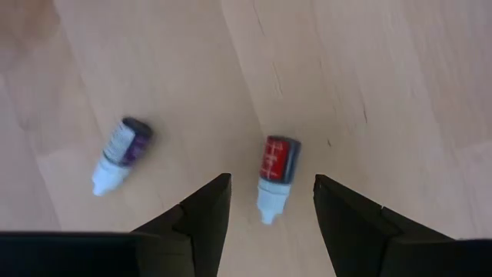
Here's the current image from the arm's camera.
to point at the small vial at (125, 147) how must the gripper move in left right and up down
Give it in centimetres. Round it. Count right and up as positive.
-8, +0
In a straight line, how far is the small red-labelled bottle at (282, 147) from the fingertips? Give it in centimetres. Round it.
3
Tell me the along-axis distance from the gripper's tips to the small vial at (125, 147). Give it in centimetres. Round it.
3
